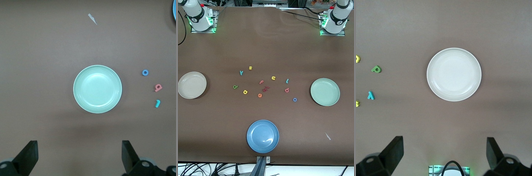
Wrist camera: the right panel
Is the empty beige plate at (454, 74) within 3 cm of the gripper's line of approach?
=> No
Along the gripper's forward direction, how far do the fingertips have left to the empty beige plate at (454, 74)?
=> 382 mm along the approach axis.
